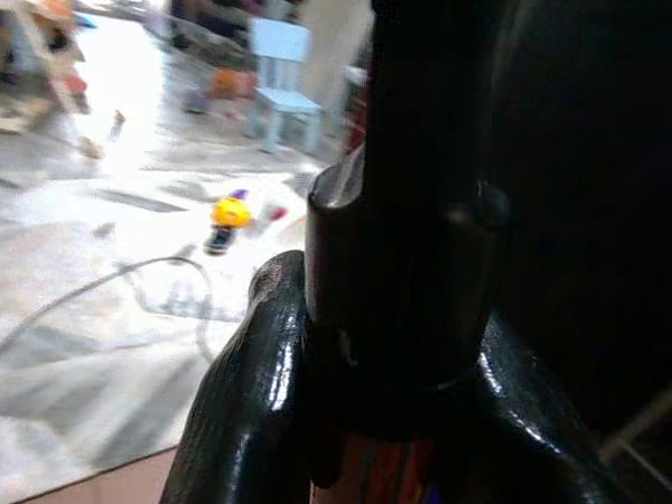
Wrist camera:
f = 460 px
What distance is the point at 113,500 from the camera at, in cm? Answer in JSON.
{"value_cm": 86.7}
How far away from the viewer does the point at 596,73 sit, in cm? Answer in JSON.
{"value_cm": 87.6}
What distance is the point at 154,330 from the camera at, in cm? Answer in JSON.
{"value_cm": 122.6}
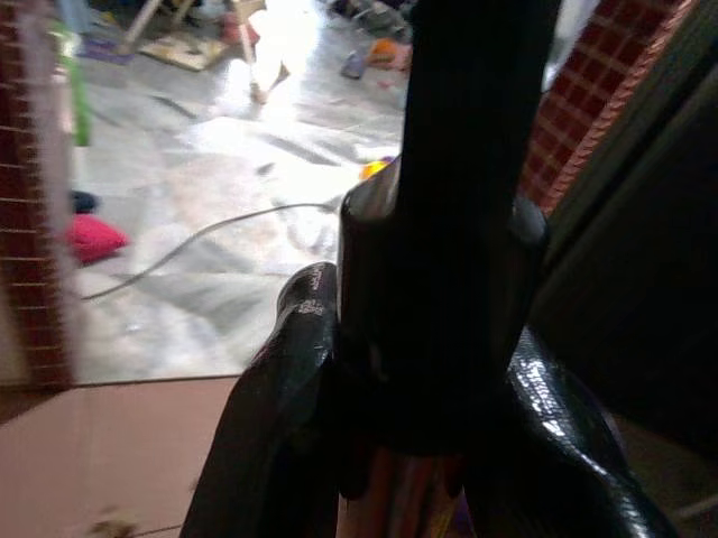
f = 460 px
What distance is the point at 247,281 from the camera at, in cm? Answer in JSON.
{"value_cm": 119.2}
How far away from the viewer does the point at 140,277 sit, in cm? Answer in JSON.
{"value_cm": 108.9}
What distance is the point at 638,158 from the camera at, in cm? Answer in JSON.
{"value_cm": 92.8}
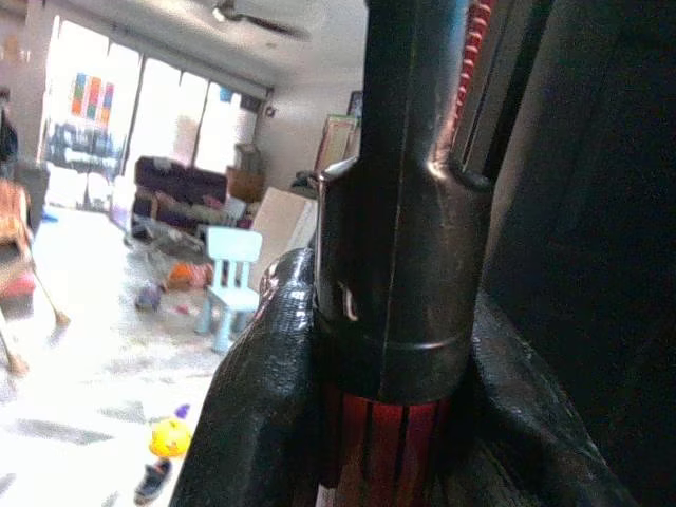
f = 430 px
What distance is the point at 409,421 from the camera at, in cm? Answer in JSON.
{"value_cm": 6.1}
How far away from the viewer does the point at 350,436 sit, in cm? Answer in JSON.
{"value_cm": 6.4}
What distance is the point at 504,135 from the camera at, in cm? Answer in JSON.
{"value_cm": 84.7}
